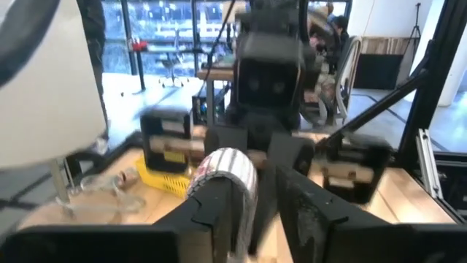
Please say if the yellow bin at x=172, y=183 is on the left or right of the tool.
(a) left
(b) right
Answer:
a
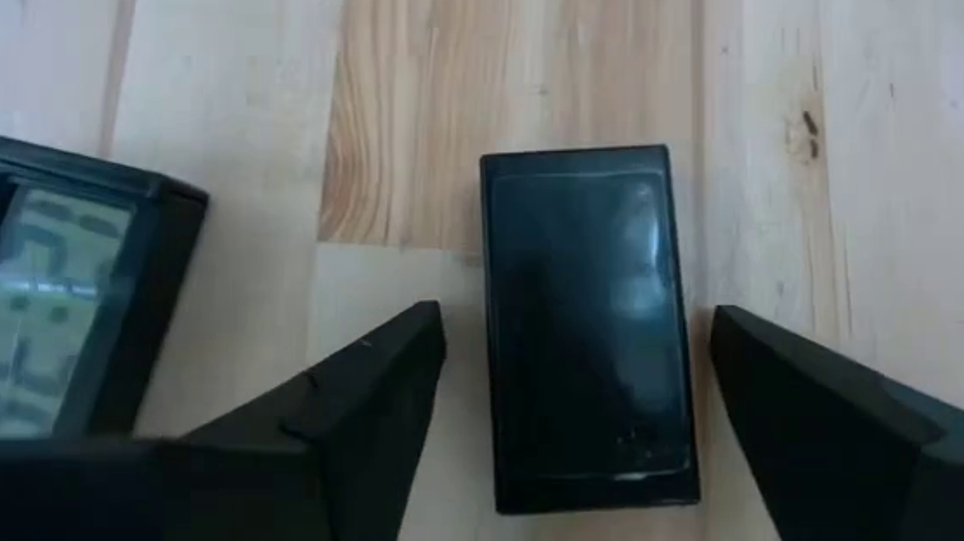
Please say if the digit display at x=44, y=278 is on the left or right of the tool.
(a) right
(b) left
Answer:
b
